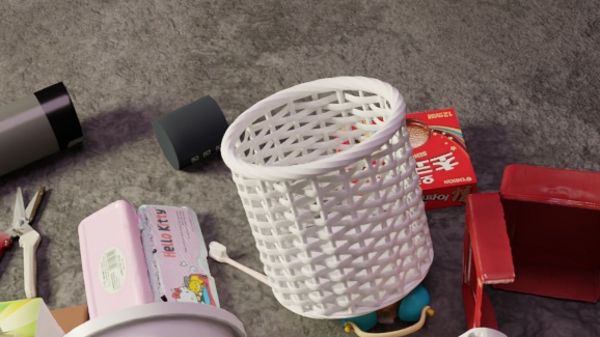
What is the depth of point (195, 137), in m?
1.20
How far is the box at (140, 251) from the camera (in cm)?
109.0
